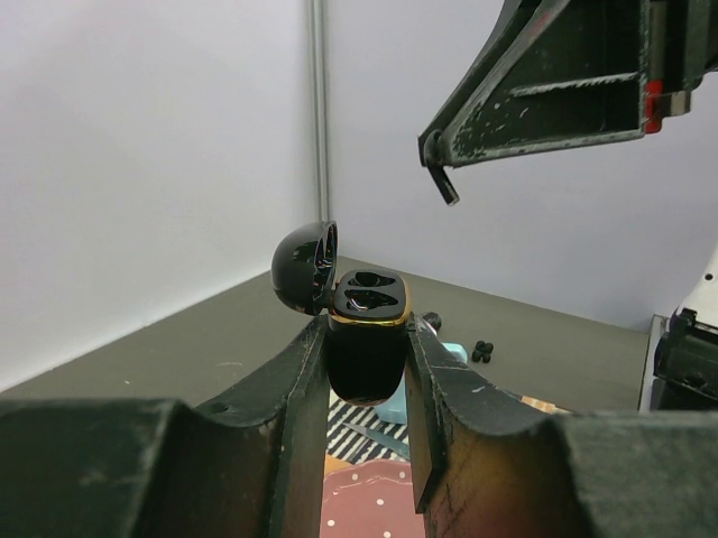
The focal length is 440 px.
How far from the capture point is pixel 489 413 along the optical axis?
0.072 m

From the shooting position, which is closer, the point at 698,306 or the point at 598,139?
the point at 598,139

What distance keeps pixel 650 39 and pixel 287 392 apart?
184 millimetres

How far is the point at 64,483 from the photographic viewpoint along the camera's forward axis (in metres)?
0.032

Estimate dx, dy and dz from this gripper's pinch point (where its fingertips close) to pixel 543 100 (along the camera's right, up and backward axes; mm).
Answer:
(71, 87, -25)

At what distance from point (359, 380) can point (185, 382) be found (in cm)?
54.9

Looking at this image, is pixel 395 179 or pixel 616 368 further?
pixel 395 179

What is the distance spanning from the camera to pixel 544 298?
852 millimetres

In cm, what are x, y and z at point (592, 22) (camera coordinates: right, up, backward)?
(9.0, 9.8, -17.2)

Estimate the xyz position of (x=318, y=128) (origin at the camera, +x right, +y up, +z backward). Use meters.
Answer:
(-0.108, 0.327, -1.010)

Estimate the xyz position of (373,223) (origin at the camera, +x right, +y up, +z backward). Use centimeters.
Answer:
(1.9, 10.8, -102.8)

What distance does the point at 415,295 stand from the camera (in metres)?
0.844

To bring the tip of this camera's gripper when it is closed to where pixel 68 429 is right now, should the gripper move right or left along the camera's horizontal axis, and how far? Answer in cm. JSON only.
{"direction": "left", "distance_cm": 2.4}

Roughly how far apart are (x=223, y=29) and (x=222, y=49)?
0.033 meters

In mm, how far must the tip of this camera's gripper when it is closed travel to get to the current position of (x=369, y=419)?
408

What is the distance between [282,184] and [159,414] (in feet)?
3.201

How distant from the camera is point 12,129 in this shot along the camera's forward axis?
557 millimetres

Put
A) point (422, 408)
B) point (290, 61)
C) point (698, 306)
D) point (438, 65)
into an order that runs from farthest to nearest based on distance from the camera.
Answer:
point (290, 61) > point (438, 65) > point (698, 306) > point (422, 408)

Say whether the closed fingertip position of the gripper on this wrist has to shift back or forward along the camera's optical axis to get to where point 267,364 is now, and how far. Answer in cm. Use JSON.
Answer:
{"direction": "back", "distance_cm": 4.8}

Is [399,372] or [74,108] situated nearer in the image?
[399,372]

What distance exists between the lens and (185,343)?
0.687m

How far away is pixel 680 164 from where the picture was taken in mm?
665

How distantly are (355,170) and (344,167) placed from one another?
3.0cm

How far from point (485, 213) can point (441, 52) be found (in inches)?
12.38

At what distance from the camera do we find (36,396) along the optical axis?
56.9 centimetres

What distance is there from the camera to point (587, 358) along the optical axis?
65.0 cm

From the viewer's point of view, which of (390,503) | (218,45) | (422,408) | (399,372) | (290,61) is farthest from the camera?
(290,61)
